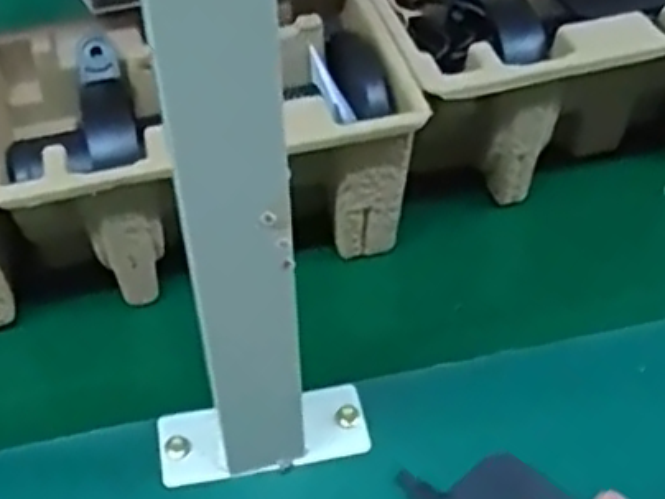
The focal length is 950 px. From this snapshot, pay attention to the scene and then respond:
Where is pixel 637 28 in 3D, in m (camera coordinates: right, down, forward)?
(0.160, -0.116, 0.510)

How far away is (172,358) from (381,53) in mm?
204

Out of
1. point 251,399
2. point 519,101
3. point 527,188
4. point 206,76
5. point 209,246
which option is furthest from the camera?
point 527,188

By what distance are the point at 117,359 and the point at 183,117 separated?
0.27 meters

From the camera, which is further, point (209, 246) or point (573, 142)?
point (573, 142)

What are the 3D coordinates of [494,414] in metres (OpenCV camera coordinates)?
(0.081, 0.082, 0.480)

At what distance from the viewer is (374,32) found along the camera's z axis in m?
0.53

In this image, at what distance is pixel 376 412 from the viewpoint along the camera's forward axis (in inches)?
18.57

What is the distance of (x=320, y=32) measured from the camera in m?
0.53

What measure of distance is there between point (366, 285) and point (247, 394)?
17.0cm

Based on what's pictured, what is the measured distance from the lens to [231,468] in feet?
1.44

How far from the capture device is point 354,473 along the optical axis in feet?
1.46

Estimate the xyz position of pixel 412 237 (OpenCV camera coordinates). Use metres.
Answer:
(0.047, -0.007, 0.566)

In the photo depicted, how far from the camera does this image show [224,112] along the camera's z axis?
0.29 meters

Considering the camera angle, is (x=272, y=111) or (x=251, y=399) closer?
(x=272, y=111)

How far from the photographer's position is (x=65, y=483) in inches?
17.28

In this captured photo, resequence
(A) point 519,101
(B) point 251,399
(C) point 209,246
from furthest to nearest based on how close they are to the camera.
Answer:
1. (A) point 519,101
2. (B) point 251,399
3. (C) point 209,246

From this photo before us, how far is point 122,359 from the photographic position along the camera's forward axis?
52.4 centimetres

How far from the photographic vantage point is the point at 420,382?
1.590 feet

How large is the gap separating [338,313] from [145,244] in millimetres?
130

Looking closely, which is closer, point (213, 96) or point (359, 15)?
point (213, 96)

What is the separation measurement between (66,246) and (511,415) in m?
0.26

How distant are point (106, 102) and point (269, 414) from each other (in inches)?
7.50
